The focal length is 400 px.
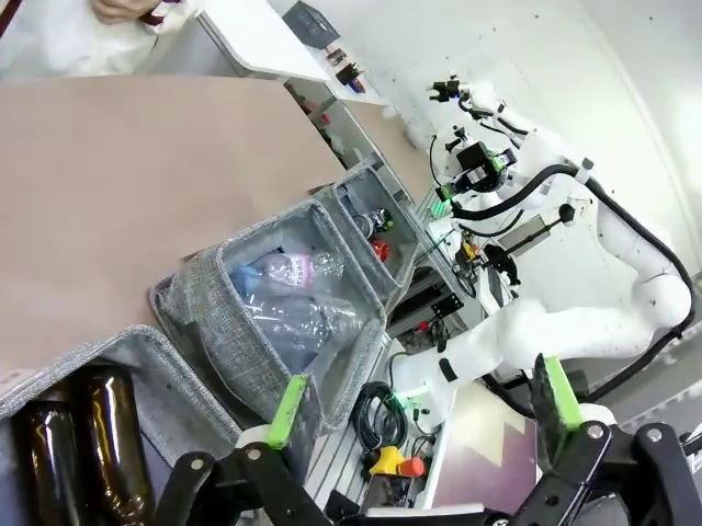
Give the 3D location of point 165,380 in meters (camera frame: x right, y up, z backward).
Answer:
(-0.161, -0.097, -0.310)

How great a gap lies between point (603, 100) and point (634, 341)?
9.017 ft

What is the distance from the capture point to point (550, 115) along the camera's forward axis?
8.862 feet

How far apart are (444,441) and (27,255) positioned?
2.937ft

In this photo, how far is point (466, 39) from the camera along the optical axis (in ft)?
8.90

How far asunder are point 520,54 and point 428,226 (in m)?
1.85

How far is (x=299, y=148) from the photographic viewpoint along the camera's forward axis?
85.3cm

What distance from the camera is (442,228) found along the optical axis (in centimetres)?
190.4

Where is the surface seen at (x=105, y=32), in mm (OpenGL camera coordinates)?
(-371, 358, -442)

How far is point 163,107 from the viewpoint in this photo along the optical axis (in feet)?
1.77

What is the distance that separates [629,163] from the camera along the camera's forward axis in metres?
2.56

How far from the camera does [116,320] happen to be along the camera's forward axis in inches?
13.35

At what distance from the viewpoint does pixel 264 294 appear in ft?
1.63

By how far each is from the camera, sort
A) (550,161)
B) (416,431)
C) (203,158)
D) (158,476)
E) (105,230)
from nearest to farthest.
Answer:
(158,476), (105,230), (203,158), (550,161), (416,431)

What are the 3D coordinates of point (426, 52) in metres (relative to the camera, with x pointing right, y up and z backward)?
(0.610, 1.765, -2.869)

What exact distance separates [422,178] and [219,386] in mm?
1967

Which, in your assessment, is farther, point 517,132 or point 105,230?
point 517,132

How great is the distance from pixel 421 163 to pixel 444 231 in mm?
662

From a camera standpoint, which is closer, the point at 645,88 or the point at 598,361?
the point at 645,88

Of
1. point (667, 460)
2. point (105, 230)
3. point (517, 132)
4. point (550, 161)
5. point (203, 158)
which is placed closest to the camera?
point (667, 460)

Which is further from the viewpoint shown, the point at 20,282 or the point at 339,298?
the point at 339,298

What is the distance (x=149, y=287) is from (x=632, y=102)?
133.94 inches

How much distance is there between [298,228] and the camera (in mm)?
594
